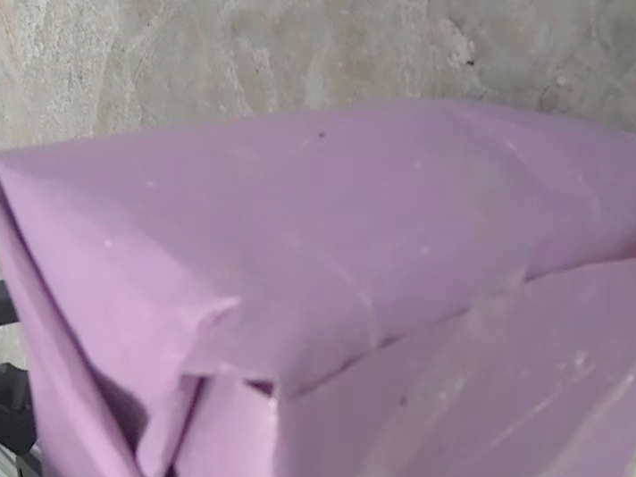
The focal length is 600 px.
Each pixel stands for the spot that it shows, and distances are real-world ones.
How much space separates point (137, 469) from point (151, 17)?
0.790 feet

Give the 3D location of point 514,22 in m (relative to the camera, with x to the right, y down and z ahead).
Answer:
(0.052, -0.053, 0.175)

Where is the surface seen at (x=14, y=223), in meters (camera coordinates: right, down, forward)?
(-0.051, -0.002, 0.100)

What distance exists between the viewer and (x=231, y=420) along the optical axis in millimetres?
72

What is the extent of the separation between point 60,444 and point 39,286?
0.03 metres

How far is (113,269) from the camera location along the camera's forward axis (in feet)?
0.27

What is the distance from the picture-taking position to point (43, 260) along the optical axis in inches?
3.68

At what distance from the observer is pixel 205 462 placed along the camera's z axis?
75mm

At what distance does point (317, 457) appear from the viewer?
0.236 feet

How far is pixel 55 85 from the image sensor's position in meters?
0.35

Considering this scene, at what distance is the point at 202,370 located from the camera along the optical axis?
0.229 ft

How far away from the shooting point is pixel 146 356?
7.8 cm

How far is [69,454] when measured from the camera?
3.87 inches

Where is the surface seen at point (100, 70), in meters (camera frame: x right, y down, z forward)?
(-0.114, -0.080, 0.320)
